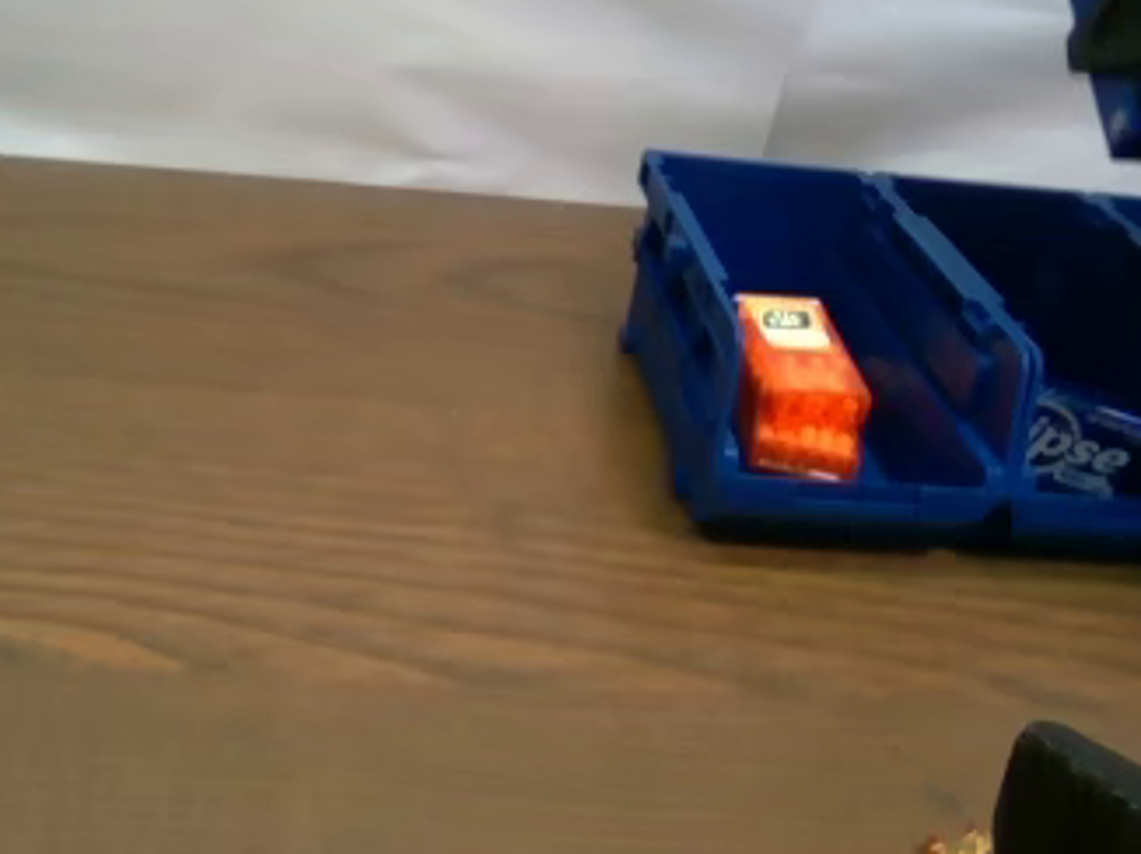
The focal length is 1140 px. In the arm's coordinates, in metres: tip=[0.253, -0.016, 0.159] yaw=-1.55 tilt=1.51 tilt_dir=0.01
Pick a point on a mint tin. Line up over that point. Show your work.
Mint tin: pixel (1072, 449)
Spot straight below the gripper: below the picture
Offset right in the picture ≈ 0.237 m
Offset up in the picture ≈ 0.294 m
Picture right, in the arm's axes = (cos(yaw), sin(yaw)) = (cos(-1.55), sin(-1.55)) = (0.021, -1.000)
Picture up, in the arm's axes = (-sin(yaw), cos(yaw)) = (1.000, 0.021)
Move = offset right × picture right + offset up × picture up = 0.237 × (0.021, -1.000) + 0.294 × (1.000, 0.021) = (0.299, -0.231) m
Target = tip + move = (0.253, -0.016) + (0.299, -0.231) = (0.552, -0.247) m
Length of the move = √(0.299² + (-0.231)²) = 0.378 m
Lined up before the move (within 0.02 m)? 0.378 ≥ 0.02, so no
